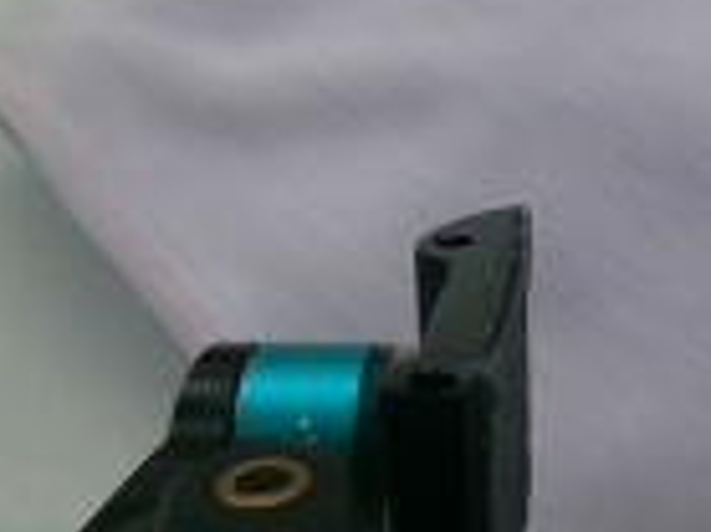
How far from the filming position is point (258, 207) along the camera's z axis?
0.178m

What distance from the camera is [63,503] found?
0.522 feet

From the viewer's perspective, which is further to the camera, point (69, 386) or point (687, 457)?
point (69, 386)

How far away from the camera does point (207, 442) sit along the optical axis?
84 mm

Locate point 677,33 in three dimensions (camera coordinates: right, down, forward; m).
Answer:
(0.054, -0.039, 0.180)

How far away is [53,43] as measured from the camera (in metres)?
0.206

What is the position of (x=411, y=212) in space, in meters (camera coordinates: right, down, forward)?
(0.009, -0.008, 0.172)

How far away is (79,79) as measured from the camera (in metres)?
0.201

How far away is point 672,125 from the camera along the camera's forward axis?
0.559 ft

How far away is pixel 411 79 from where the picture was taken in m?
0.186

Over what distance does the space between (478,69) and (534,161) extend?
0.022 metres

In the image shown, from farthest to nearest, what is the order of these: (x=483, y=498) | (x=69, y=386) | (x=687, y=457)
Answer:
1. (x=69, y=386)
2. (x=687, y=457)
3. (x=483, y=498)

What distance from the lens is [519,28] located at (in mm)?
187

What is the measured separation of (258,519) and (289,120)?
0.124 metres

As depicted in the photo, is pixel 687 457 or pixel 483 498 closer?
pixel 483 498

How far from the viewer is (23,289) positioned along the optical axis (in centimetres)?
18.0

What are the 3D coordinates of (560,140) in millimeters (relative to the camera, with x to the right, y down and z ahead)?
(33, -20, 173)

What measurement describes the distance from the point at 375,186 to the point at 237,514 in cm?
11.1

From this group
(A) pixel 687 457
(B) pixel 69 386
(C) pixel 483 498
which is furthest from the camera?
(B) pixel 69 386

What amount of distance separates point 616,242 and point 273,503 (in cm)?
10.3

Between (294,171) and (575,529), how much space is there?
7.3 cm

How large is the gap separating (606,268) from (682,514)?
0.126 feet
